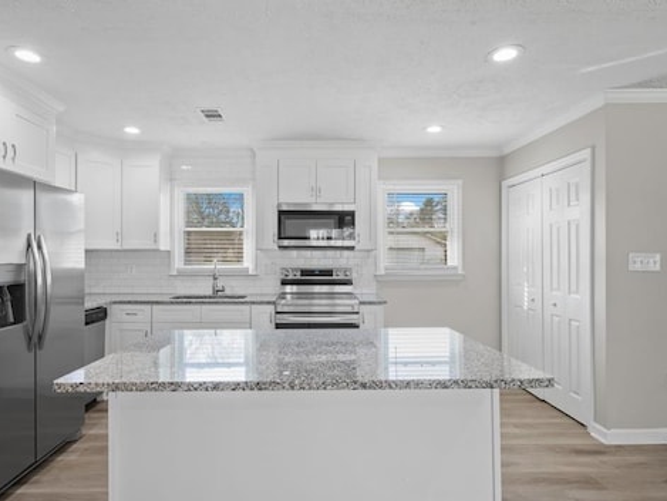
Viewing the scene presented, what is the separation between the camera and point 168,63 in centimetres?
290

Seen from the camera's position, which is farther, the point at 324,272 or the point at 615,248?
the point at 324,272

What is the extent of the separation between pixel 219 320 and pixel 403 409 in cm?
305

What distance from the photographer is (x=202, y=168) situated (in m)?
5.23

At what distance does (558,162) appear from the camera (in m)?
4.22

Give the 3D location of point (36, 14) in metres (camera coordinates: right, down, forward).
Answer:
(-1.37, -1.08, 2.31)

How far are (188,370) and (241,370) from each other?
18 cm

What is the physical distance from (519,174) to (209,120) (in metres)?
2.92

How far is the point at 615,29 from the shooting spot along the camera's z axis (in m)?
2.62

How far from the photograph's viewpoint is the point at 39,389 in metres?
2.90

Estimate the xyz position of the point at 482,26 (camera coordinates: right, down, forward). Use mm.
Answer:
(716, -1080, 2539)

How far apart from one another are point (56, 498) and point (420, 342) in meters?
2.09

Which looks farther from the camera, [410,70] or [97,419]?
[97,419]

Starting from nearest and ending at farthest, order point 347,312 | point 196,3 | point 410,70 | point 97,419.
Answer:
point 196,3, point 410,70, point 97,419, point 347,312

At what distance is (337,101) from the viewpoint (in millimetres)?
3671

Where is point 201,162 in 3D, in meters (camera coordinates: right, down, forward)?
(-1.36, -0.90, 5.23)

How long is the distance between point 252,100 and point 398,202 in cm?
232

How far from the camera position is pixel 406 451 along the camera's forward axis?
1.85m

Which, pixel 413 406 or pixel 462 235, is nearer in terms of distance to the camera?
pixel 413 406

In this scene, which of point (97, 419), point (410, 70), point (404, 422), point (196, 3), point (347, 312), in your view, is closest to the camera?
point (404, 422)

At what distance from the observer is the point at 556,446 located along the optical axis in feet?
11.5

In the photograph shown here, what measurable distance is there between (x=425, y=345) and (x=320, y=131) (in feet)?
9.15

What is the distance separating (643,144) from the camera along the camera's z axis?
3.62 metres
